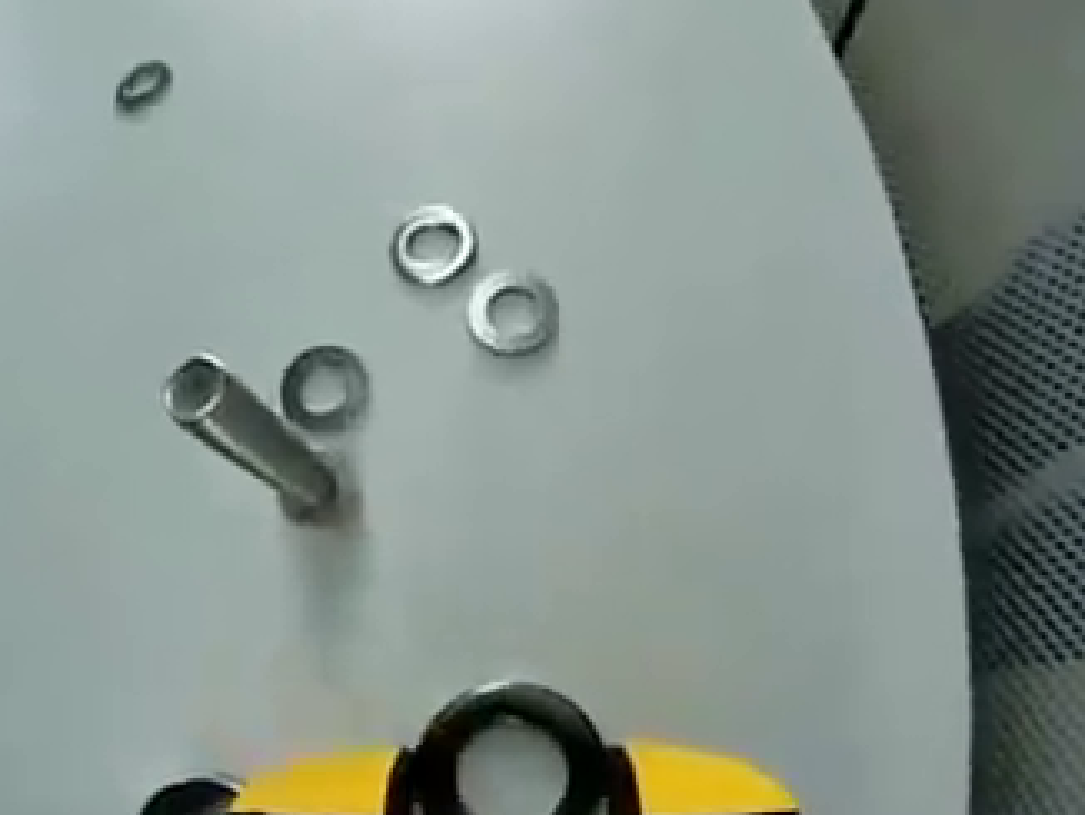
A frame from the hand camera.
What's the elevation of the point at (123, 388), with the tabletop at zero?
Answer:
0.0 inches
